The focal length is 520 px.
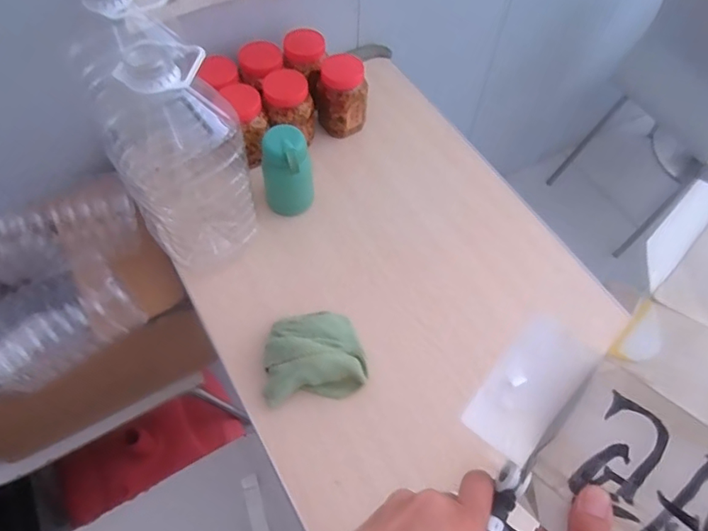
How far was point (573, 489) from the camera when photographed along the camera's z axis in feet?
1.03

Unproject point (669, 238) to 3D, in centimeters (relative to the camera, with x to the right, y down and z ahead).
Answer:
(20.3, -1.7, 33.1)

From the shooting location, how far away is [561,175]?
1814 mm

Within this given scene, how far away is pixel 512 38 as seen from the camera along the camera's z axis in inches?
55.87

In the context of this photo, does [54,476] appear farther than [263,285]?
Yes

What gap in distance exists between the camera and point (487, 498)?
309mm

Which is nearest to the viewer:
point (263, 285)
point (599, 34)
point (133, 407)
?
point (263, 285)

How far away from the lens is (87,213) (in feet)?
2.51

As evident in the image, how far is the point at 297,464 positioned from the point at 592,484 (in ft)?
1.34

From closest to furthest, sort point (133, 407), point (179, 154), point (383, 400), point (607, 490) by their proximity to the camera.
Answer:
point (607, 490) < point (179, 154) < point (383, 400) < point (133, 407)

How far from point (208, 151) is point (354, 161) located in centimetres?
36.3

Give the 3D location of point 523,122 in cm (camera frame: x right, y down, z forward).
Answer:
(54.0, -45.6, 165.2)

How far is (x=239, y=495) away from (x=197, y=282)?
1.354ft

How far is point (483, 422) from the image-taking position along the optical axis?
325 mm

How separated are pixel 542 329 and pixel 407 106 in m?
0.71

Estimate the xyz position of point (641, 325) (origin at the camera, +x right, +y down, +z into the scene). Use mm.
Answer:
(175, 36, 313)

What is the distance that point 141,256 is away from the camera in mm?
821

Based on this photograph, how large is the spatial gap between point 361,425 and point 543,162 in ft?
4.67

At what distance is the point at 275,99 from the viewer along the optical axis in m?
0.83

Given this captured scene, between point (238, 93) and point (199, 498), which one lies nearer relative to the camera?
point (238, 93)

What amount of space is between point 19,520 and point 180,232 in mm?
782

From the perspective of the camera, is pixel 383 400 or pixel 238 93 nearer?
pixel 383 400

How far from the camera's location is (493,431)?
0.32 m
